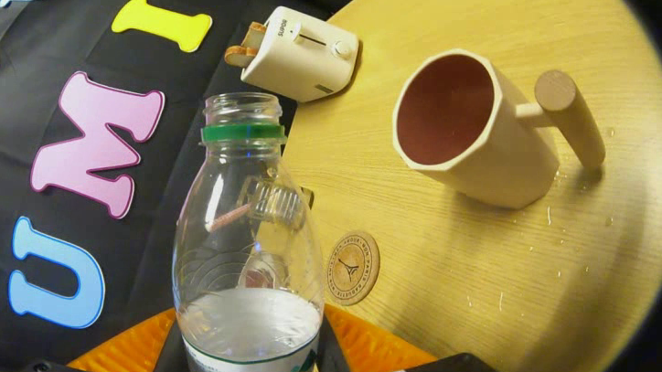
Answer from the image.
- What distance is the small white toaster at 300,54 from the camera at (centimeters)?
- 42.0 centimeters
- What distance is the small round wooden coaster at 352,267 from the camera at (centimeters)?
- 32.0 centimeters
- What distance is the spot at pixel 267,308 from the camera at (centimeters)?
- 9.3 centimeters
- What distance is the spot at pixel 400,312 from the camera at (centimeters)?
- 24.0 centimeters
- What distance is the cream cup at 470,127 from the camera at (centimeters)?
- 19.2 centimeters
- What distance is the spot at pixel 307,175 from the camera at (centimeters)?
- 52.7 centimeters
